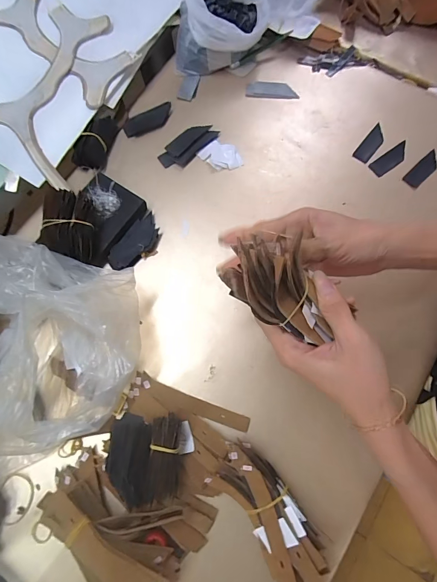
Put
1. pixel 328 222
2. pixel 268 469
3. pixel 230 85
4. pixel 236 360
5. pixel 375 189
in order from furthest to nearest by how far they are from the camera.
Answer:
1. pixel 230 85
2. pixel 375 189
3. pixel 236 360
4. pixel 268 469
5. pixel 328 222

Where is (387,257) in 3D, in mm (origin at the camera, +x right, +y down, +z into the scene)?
(149, -30, 288)

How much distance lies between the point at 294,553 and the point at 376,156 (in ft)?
1.55

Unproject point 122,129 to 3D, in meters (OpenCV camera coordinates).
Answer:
(-0.138, -0.233, 0.469)

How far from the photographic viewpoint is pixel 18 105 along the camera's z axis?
440 millimetres

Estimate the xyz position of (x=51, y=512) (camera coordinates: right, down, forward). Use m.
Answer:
(-0.153, 0.204, 0.299)

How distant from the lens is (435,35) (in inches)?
19.27

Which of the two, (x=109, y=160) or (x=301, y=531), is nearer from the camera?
(x=301, y=531)

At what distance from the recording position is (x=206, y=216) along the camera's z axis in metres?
0.44

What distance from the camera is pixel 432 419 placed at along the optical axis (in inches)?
15.05

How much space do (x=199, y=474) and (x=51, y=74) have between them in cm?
54.6

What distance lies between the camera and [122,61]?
449mm

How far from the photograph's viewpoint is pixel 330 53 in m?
0.49

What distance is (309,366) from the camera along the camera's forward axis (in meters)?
0.24

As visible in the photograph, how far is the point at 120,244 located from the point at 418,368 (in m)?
0.39

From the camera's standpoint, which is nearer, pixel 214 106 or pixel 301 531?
pixel 301 531

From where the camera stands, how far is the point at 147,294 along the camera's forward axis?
41.1cm

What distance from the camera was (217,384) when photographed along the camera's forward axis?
37.2cm

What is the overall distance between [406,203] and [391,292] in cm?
12.4

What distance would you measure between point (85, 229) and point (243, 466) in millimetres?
306

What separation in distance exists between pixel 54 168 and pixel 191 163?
0.18 metres

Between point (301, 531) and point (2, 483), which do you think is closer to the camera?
point (301, 531)

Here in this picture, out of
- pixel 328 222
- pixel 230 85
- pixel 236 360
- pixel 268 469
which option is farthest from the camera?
pixel 230 85
